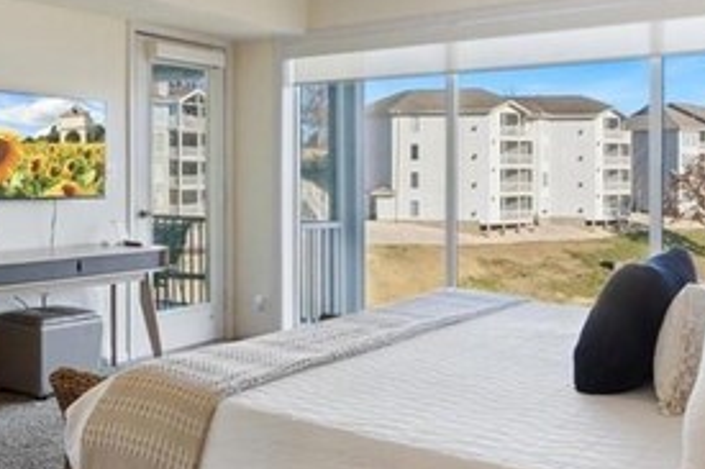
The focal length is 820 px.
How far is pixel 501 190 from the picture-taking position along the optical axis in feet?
17.6

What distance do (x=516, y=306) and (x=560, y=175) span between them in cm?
197

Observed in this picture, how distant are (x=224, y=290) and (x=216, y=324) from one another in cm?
25

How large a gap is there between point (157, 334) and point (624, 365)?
352cm

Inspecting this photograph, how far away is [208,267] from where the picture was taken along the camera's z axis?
19.3ft

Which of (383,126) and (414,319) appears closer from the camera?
(414,319)

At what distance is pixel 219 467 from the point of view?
6.22 ft

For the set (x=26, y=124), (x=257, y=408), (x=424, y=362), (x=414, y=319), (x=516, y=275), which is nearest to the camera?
(x=257, y=408)

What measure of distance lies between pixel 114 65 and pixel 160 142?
0.65 meters

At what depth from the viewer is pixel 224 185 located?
5.97 m

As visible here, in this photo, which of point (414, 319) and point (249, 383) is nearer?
point (249, 383)

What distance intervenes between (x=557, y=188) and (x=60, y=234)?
120 inches

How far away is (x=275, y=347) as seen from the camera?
8.07ft

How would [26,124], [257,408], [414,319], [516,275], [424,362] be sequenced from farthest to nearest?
1. [516,275]
2. [26,124]
3. [414,319]
4. [424,362]
5. [257,408]

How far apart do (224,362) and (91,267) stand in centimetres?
244

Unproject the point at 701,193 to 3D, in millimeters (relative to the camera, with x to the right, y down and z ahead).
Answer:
(1914, -229, 4566)

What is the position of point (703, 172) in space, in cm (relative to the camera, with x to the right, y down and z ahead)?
(193, -34, 455)

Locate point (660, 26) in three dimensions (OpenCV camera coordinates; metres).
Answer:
(1.64, -1.12, 4.41)

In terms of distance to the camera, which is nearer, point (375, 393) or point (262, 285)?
point (375, 393)

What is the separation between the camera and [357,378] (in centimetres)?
220

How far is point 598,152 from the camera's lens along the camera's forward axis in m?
4.95

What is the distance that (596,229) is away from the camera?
4988mm

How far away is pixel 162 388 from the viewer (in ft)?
6.70
